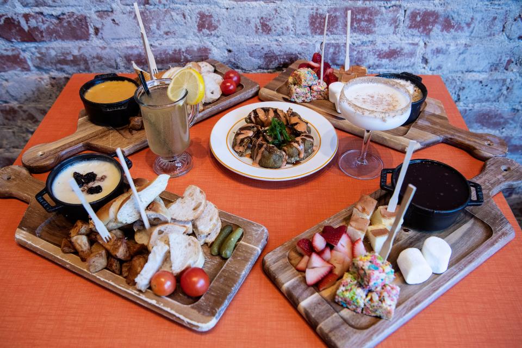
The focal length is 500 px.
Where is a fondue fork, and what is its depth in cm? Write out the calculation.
Pixel: (146, 45)
Opposite edges: (135, 2), (155, 79)
Apparent span = √((155 - 135)² + (79 - 2)²) = 80 px
Physical span ≈ 14.6 cm
Depth = focal length × physical span / apparent span = 500 × 14.6 / 80 = 91.2 cm
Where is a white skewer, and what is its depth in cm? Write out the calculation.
Pixel: (133, 188)
Opposite edges: (118, 147), (148, 228)
Apparent span = √((148 - 118)² + (228 - 147)²) = 86 px
Physical span ≈ 11.5 cm
Depth = focal length × physical span / apparent span = 500 × 11.5 / 86 = 66.9 cm
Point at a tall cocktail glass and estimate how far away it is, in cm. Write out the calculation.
Pixel: (371, 116)
Opposite edges: (356, 178), (381, 77)
Apparent span = √((381 - 356)² + (178 - 77)²) = 104 px
Physical span ≈ 16.7 cm
Depth = focal length × physical span / apparent span = 500 × 16.7 / 104 = 80.3 cm
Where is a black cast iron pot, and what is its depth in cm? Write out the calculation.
Pixel: (434, 193)
Opposite edges: (380, 178), (479, 205)
Apparent span = √((479 - 380)² + (205 - 178)²) = 103 px
Physical span ≈ 14.7 cm
Depth = focal length × physical span / apparent span = 500 × 14.7 / 103 = 71.4 cm
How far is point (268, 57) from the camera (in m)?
1.119
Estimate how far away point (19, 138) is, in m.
1.241
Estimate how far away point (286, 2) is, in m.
1.026
